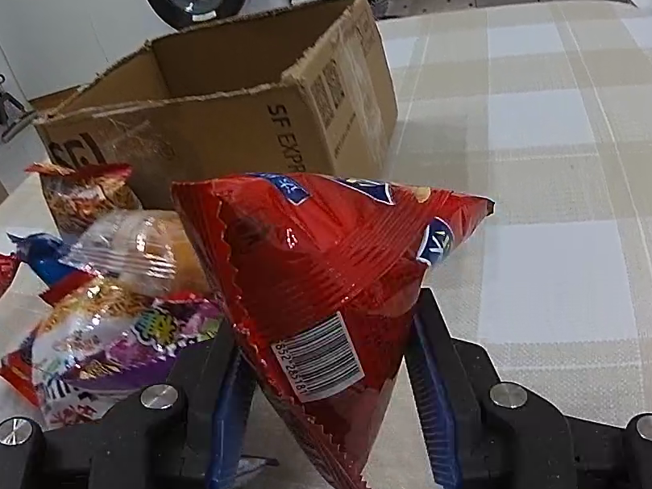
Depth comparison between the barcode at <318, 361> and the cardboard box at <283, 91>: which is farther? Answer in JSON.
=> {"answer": "cardboard box"}
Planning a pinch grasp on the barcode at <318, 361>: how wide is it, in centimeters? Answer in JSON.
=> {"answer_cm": 1.3}
